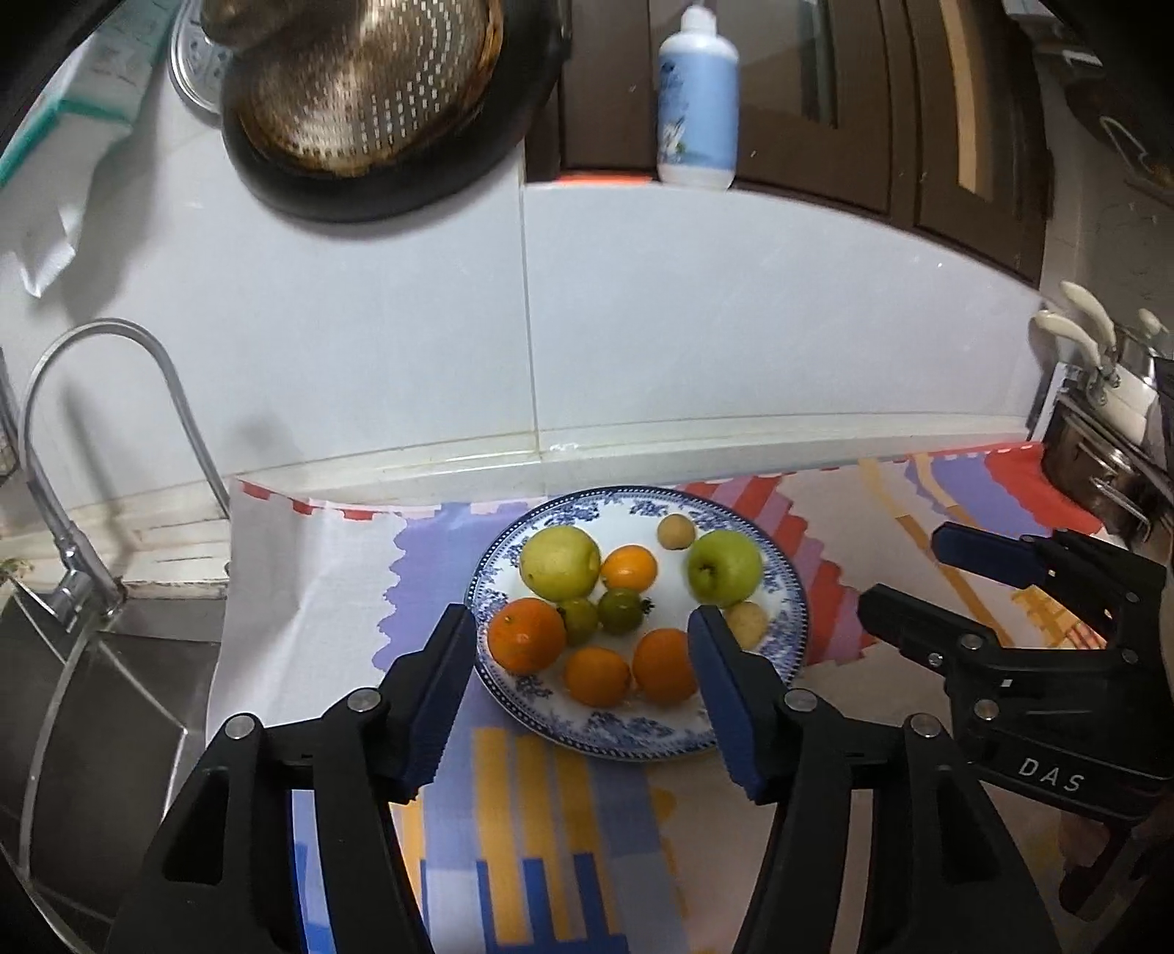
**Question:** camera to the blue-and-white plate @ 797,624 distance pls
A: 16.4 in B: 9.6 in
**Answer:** B

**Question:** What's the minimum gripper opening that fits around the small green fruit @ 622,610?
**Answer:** 1.1 in

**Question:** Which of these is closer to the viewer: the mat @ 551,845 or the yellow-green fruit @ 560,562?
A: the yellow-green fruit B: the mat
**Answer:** B

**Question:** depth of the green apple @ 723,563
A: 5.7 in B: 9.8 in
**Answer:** B

